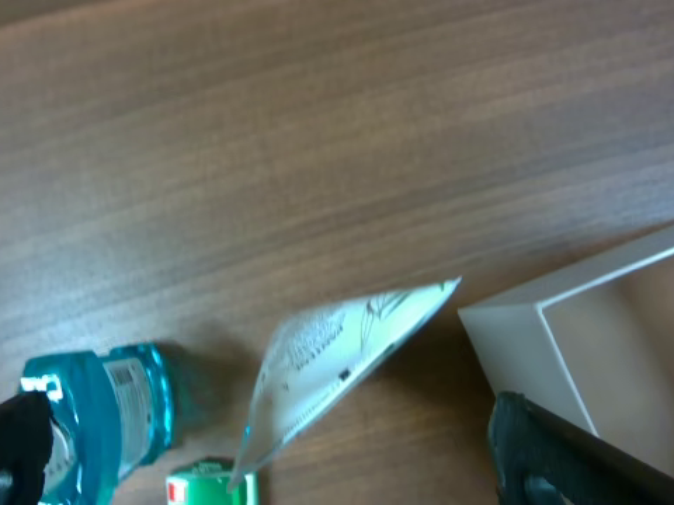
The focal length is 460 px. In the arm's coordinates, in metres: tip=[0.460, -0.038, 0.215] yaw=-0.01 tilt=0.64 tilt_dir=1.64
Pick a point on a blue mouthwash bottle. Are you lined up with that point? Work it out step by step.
Blue mouthwash bottle: pixel (108, 392)
Where the gripper would land, going straight down: (290, 360)
Gap right in the image ~ -0.085 m
Gap up in the image ~ -0.011 m
Image right, in the arm's axes = (cos(yaw), sin(yaw)) = (cos(-0.01), sin(-0.01)) = (1.000, -0.010)
Image up, in the arm's axes = (-sin(yaw), cos(yaw)) = (0.010, 1.000)
Move = gap right * image right + gap up * image up = -0.085 * (1.000, -0.010) + (-0.011) * (0.010, 1.000) = (-0.085, -0.010) m
Goal = tip + move = (0.460, -0.038) + (-0.085, -0.010) = (0.375, -0.048) m
Length of the move = sqrt((-0.085)**2 + (-0.010)**2) = 0.086 m
Lined up (within 0.02 m)? 0.086 >= 0.02, so no
